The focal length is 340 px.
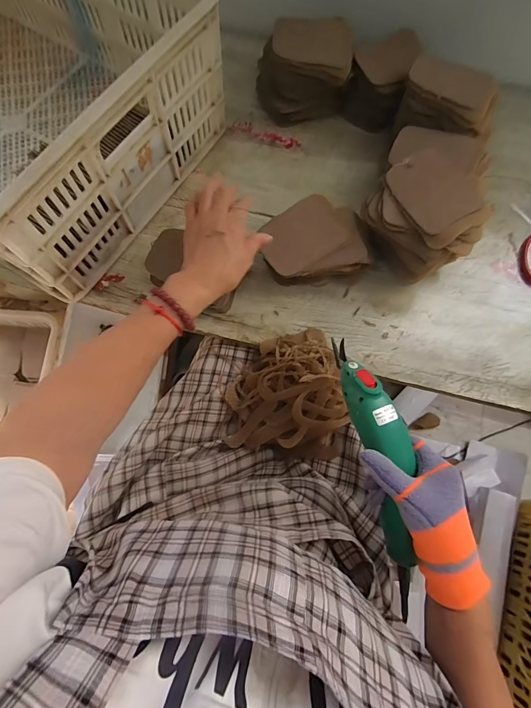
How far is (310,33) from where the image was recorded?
0.532 m

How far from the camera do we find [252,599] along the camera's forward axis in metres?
0.210

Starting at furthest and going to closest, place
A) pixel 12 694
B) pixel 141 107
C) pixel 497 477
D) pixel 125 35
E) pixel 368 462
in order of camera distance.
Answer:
1. pixel 497 477
2. pixel 125 35
3. pixel 141 107
4. pixel 368 462
5. pixel 12 694

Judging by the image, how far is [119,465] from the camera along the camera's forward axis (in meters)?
0.429

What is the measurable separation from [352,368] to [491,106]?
467mm

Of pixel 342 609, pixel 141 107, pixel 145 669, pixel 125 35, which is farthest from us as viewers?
pixel 125 35

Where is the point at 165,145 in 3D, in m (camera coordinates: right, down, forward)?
(-0.146, -0.304, 0.502)

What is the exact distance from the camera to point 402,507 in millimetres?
313

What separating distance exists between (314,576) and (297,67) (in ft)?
2.180

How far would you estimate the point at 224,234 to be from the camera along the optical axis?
0.375 meters

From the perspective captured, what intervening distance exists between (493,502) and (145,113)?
1078 millimetres

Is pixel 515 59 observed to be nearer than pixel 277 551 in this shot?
No

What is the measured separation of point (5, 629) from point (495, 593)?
1.038 meters

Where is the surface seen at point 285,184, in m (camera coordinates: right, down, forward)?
(0.034, -0.287, 0.580)

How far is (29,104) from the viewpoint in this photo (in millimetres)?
611

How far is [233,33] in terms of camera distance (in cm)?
71.4

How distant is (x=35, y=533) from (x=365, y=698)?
0.220 meters

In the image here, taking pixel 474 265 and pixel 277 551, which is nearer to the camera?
pixel 277 551

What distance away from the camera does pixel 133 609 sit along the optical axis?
0.191m

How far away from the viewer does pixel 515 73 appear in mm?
680

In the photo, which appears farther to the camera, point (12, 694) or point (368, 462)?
point (368, 462)

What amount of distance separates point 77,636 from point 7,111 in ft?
2.620

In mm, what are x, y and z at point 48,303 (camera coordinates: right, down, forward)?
(-704, -164, 1118)
